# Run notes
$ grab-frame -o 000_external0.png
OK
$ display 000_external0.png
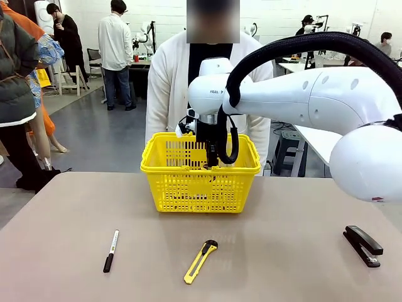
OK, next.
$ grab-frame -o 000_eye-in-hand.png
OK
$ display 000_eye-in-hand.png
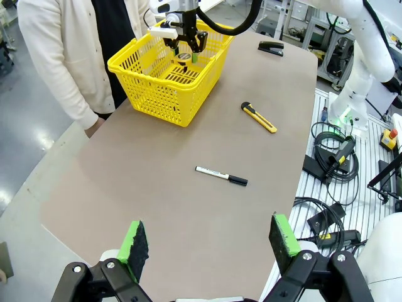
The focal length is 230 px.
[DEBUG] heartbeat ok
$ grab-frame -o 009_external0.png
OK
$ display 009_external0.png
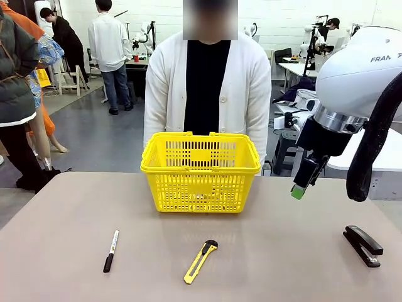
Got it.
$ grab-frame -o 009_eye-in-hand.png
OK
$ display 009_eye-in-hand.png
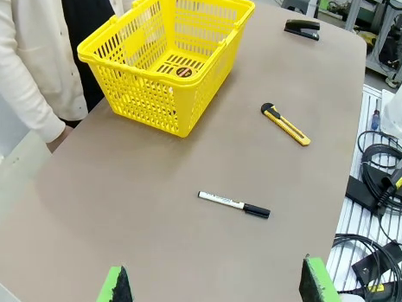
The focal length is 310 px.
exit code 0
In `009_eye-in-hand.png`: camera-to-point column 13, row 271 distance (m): 0.47
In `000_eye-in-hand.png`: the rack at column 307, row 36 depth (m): 1.99
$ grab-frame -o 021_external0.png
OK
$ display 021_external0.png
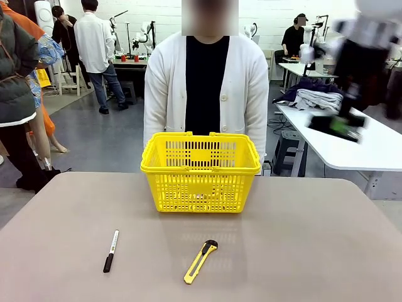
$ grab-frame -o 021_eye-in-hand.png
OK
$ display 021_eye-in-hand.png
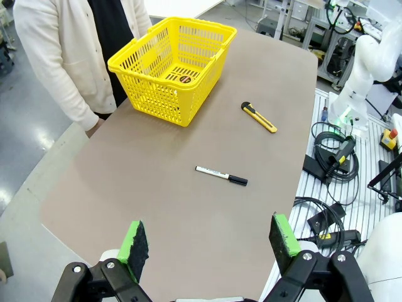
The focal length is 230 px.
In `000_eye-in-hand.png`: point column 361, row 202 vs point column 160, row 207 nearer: point column 160, row 207
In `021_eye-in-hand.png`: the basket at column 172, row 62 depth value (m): 0.81
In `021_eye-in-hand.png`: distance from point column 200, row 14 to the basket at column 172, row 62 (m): 0.66
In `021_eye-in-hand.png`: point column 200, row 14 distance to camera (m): 1.21
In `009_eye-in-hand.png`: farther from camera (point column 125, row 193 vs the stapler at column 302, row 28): stapler at column 302, row 28
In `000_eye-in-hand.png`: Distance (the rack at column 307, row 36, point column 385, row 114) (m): 1.17
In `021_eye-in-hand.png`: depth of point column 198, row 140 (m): 0.64
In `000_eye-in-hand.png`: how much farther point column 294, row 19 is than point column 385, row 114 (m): 1.40
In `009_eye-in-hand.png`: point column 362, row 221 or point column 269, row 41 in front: point column 362, row 221
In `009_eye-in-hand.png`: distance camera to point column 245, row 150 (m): 0.65
